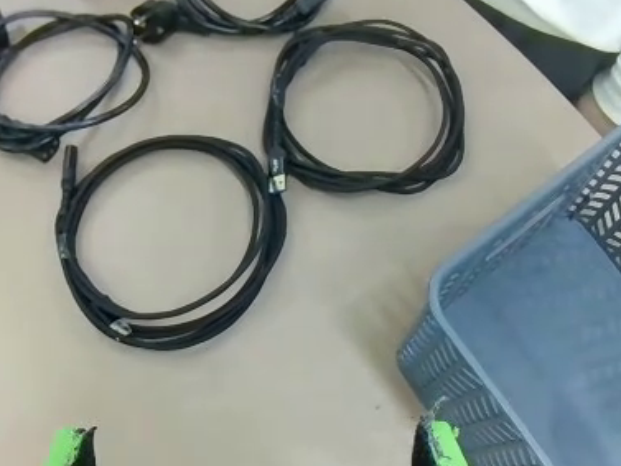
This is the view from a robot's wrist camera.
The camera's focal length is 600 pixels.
Tell me how far into the scene the point at [89, 277] sits, measured from the camera.
approx. 0.408 m
Measure the straight-line distance from the point at [577, 9] to the point at [170, 22].
approx. 0.376 m
Taking depth into account, what's the distance between the point at [58, 51] and the point at [15, 394]?
approx. 0.305 m
In the actual world, the point at [89, 277] is how far from the point at [328, 331]?
approx. 0.176 m
